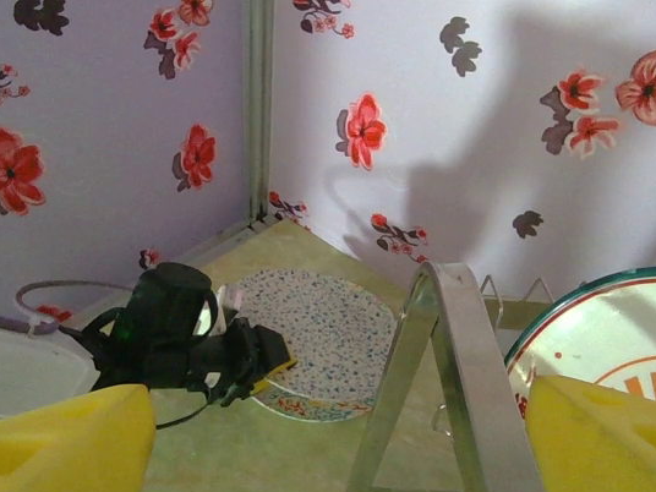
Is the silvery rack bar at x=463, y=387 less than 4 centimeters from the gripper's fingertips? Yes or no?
No

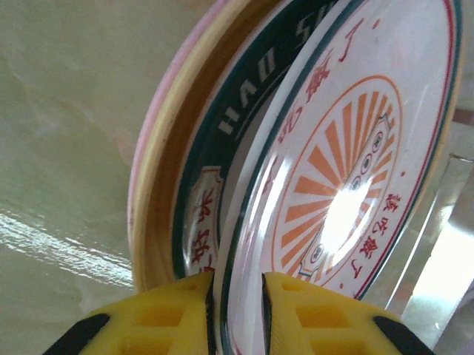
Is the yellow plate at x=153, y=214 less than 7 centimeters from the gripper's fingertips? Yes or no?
Yes

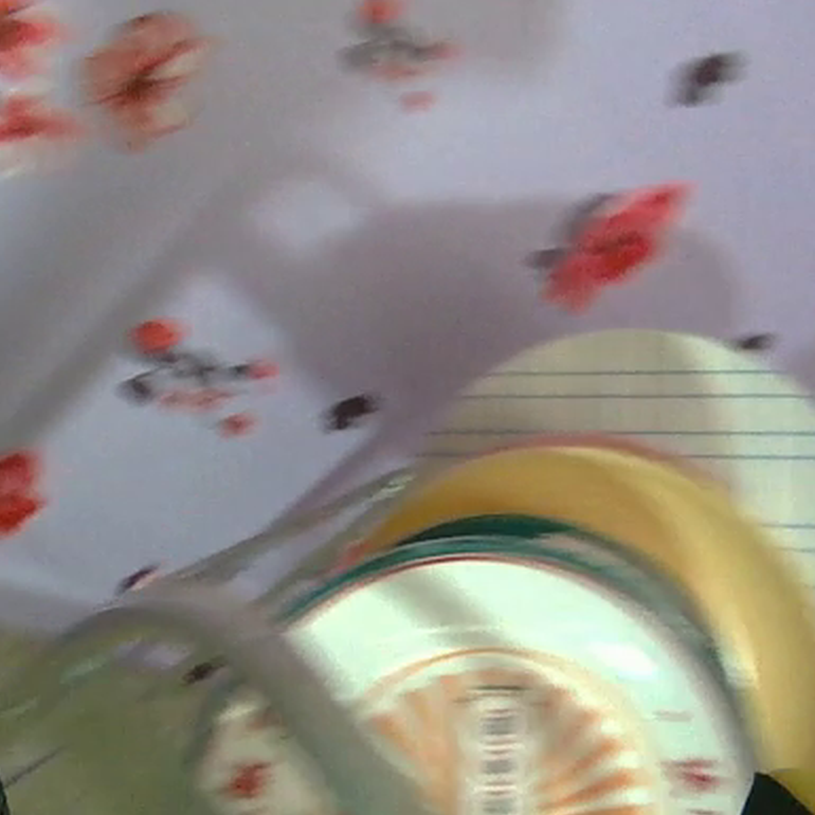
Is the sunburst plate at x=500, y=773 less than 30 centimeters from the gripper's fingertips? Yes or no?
Yes

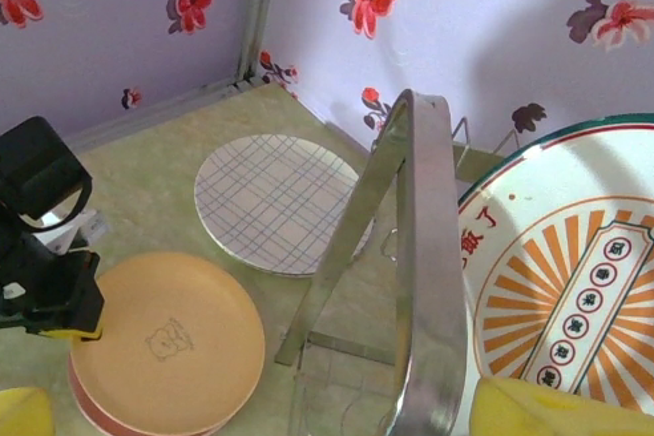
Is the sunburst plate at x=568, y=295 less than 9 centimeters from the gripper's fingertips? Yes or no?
No

